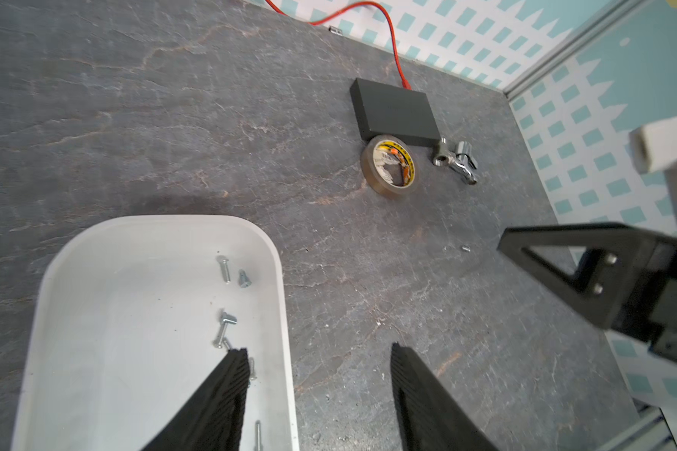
Query: Does the end effector need a leftward or rightward shift to align with the screw at x=222, y=260? Tell me briefly.
Result: Easy: left.
Query: Checking: how far is the black box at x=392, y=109 from my camera right now? Roughly is fine. Answer in a sentence.
Result: It's roughly 43 centimeters from the lens.
Query: Depth to the screw at x=222, y=260, please. Roughly is fine. Tell me briefly.
Result: Around 27 centimeters.
Query: lateral/vertical alignment correction for the black box
Roughly is fine. Reply in plain English.
Result: 13 centimeters to the right and 5 centimeters up in the gripper's own frame.
